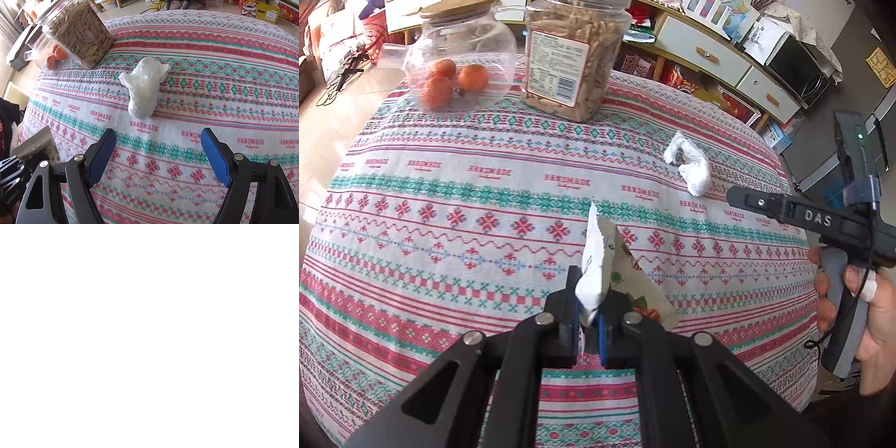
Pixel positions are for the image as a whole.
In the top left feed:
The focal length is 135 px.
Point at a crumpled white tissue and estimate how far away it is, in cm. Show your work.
Location: (145, 85)
Opposite edges: (119, 78), (158, 93)
Size in the image = √((158 − 119)² + (93 − 78)²) = 42 px
True size ≈ 5.3 cm
Depth = focal length × true size / size in the image = 135 × 5.3 / 42 = 17.0 cm
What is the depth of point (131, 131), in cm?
17.4
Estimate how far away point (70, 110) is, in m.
0.211
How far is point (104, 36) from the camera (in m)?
0.223
